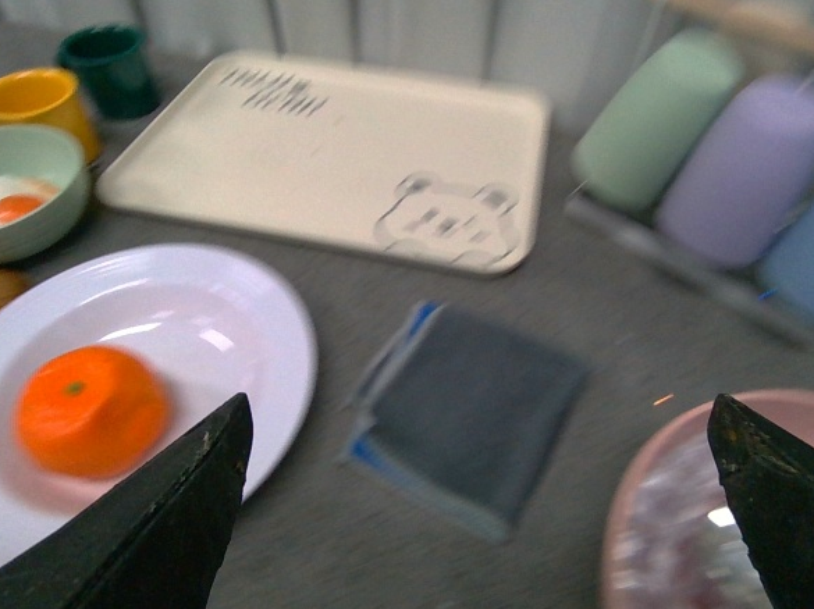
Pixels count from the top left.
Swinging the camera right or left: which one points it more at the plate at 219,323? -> left
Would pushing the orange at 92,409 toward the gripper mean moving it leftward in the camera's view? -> no
